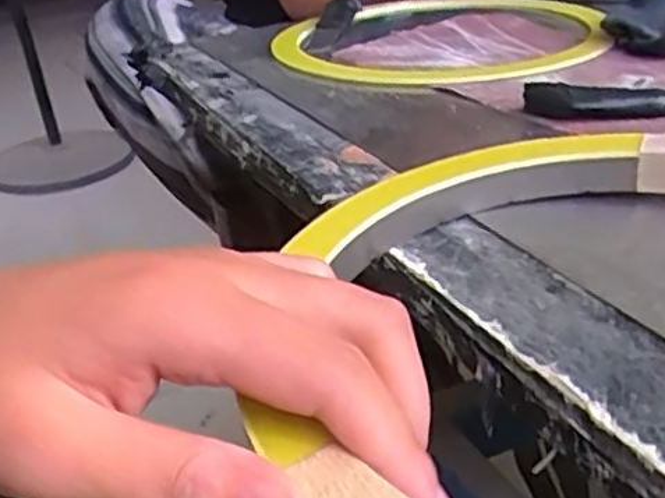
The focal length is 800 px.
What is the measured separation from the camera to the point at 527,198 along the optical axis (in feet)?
1.016

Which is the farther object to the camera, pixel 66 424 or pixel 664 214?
pixel 664 214

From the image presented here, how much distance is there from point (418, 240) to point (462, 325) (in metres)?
0.052

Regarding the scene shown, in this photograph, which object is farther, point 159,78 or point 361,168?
point 159,78

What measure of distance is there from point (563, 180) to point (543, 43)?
20.9cm

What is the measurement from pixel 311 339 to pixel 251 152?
0.224 meters

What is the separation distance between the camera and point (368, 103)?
16.45 inches

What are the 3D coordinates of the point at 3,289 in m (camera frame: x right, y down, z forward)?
(-0.079, 0.010, 0.196)

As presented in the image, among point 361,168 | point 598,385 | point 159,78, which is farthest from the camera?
point 159,78

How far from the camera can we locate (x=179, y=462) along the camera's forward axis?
167 millimetres

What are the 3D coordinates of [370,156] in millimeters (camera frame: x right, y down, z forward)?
(17, -41, 362)

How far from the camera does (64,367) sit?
0.175 m

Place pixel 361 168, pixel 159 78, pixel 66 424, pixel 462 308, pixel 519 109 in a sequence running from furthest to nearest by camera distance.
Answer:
pixel 159 78
pixel 519 109
pixel 361 168
pixel 462 308
pixel 66 424

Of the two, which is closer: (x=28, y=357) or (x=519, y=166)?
(x=28, y=357)

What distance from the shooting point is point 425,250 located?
28.6 cm

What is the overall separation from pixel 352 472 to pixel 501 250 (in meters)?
0.131

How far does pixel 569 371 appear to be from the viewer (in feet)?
0.712

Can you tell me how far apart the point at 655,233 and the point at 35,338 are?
218 mm

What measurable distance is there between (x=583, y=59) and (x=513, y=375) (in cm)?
29.9

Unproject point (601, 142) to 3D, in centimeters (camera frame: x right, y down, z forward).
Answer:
(10.4, -4.1, 30.6)

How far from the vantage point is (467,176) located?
30.1 cm

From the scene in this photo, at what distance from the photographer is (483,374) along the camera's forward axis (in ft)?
0.779

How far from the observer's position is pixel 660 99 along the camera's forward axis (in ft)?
1.226
